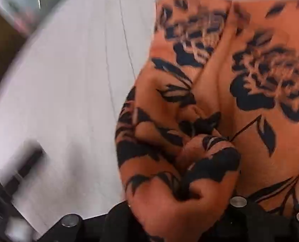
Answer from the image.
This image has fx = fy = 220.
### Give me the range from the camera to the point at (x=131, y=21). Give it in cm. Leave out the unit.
37.1

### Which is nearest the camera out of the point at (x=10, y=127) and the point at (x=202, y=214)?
point at (x=202, y=214)

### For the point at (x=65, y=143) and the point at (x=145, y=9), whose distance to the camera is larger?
point at (x=145, y=9)

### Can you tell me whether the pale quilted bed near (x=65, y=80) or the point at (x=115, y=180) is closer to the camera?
point at (x=115, y=180)

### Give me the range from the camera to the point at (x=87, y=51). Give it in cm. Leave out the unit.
38.9

